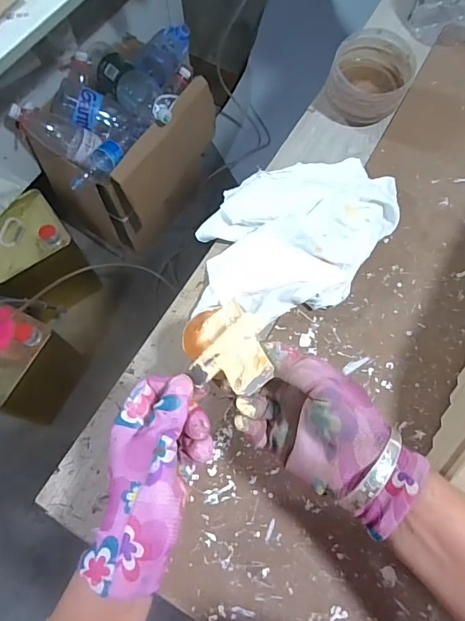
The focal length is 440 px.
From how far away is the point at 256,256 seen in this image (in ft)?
1.583

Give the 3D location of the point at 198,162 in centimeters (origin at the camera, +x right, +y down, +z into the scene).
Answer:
(-11.7, -50.7, 149.4)

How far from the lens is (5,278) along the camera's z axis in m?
1.223

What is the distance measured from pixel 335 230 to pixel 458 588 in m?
0.341

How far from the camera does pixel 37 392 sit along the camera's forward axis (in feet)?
3.712

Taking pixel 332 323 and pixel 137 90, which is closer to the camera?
pixel 332 323

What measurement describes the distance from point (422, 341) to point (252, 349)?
23.3cm

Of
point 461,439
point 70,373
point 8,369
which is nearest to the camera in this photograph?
point 461,439

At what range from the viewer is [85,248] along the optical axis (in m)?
1.622

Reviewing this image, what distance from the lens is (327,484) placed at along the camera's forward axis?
0.290m

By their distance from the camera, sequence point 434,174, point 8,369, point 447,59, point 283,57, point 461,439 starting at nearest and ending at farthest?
point 461,439 < point 434,174 < point 447,59 < point 8,369 < point 283,57

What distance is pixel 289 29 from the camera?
1.406 metres

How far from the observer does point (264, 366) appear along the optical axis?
31.0 cm

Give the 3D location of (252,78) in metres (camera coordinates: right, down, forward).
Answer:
(0.072, -0.845, 1.591)

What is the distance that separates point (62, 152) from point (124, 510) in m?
1.086

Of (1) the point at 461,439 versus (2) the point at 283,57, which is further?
(2) the point at 283,57

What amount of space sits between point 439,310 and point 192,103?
3.271 feet

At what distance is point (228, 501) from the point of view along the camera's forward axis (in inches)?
15.87

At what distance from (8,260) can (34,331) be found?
0.252 meters

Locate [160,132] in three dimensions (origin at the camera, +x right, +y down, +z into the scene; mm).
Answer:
(-195, -483, 1186)

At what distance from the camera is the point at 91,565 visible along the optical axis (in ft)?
0.927

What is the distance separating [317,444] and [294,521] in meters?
0.141

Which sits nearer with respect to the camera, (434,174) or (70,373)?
(434,174)
